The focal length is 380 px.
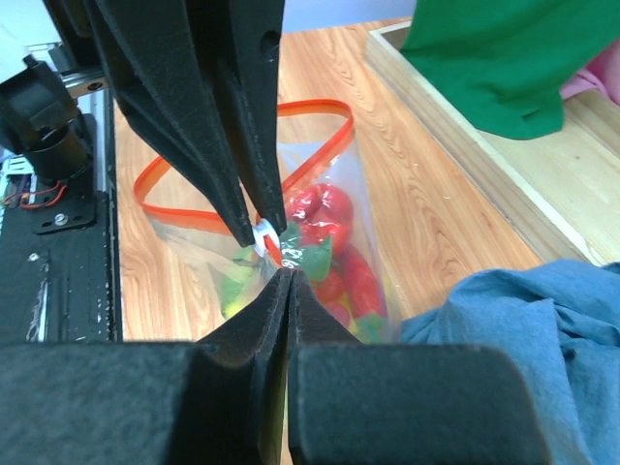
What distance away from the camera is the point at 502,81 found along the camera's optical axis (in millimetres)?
543

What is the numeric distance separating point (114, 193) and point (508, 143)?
1.808ft

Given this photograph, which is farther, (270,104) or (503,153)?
(503,153)

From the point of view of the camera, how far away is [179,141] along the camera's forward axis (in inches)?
5.67

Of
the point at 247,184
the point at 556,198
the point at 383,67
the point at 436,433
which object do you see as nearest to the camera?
the point at 436,433

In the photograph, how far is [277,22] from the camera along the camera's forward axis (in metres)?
0.117

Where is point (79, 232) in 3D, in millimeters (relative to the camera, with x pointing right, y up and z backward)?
(-272, -2, -447)

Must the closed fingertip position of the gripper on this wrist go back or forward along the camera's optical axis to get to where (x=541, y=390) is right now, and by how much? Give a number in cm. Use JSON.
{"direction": "forward", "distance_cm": 9.3}

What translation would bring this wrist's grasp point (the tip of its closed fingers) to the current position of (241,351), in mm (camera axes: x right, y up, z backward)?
(-6, -4, 76)

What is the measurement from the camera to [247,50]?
11.8 cm

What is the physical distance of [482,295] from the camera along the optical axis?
1.071 feet

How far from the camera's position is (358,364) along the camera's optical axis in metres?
0.032

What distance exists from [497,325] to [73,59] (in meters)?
0.295

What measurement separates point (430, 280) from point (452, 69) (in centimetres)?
34.7

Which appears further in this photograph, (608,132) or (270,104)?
(608,132)

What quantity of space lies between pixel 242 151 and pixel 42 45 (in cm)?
71.3

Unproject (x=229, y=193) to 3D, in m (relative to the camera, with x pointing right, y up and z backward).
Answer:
(-0.030, 0.014, -0.145)

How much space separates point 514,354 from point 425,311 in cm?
15.2

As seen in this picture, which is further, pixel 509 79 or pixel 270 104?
pixel 509 79

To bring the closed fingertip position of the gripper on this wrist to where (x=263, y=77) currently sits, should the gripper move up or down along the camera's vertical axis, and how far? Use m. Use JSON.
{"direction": "up", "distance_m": 0.071}

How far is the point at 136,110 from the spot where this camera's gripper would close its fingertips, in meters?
0.094

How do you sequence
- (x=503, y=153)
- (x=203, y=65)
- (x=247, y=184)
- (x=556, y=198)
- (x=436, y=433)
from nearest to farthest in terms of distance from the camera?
(x=436, y=433)
(x=203, y=65)
(x=247, y=184)
(x=556, y=198)
(x=503, y=153)

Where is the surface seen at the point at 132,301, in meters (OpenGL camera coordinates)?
(-0.188, -0.077, -0.403)

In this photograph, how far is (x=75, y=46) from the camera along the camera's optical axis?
0.445 ft

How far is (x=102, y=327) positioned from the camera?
1.269 feet

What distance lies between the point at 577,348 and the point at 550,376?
2.08 inches

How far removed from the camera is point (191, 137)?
0.125 metres
